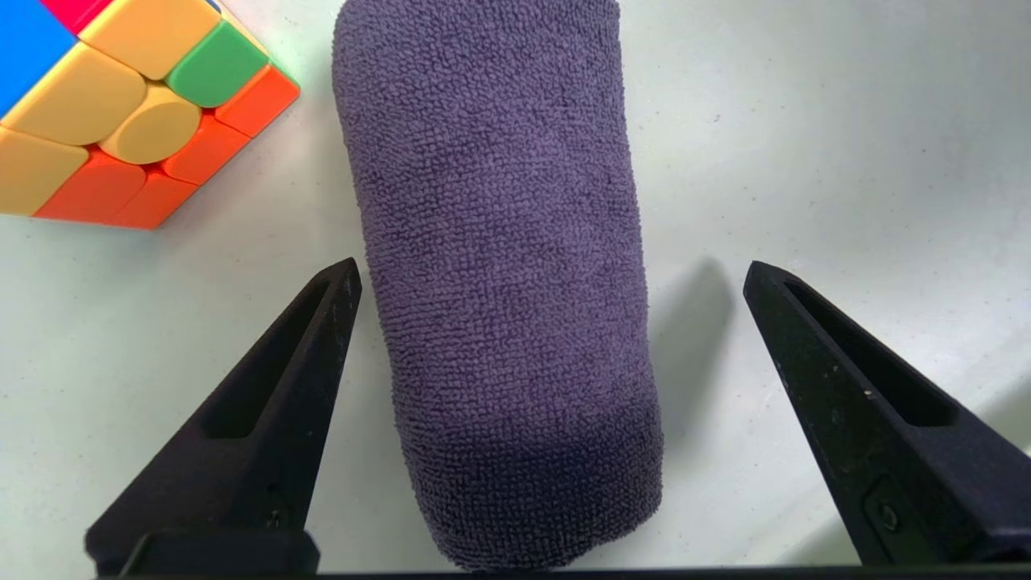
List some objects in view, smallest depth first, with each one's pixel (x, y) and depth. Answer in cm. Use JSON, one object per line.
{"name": "purple folded towel", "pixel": [486, 142], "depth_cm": 9.1}
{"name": "colorful puzzle cube", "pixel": [113, 112], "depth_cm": 9.5}

